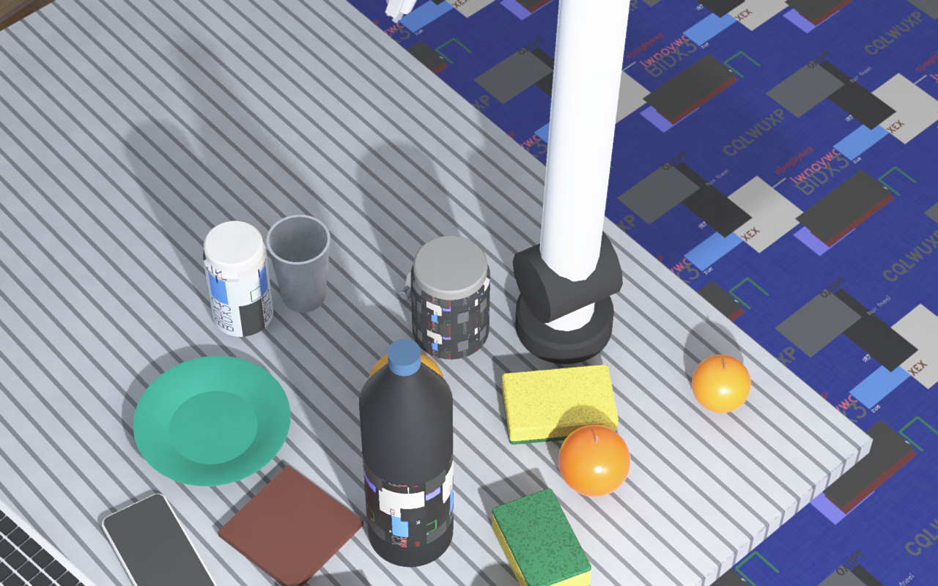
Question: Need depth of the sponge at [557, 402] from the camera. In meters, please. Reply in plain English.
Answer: The camera is 2.14m from the sponge at [557, 402].

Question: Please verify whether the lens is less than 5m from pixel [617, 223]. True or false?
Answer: true

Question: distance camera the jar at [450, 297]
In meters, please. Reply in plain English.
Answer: 2.12m from the camera.

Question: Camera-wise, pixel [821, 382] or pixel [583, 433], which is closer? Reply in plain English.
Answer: Going with pixel [583, 433].

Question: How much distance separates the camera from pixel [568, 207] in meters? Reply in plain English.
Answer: It's 2.02m away.

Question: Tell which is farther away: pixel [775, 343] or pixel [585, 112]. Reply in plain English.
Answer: The farther one is pixel [775, 343].

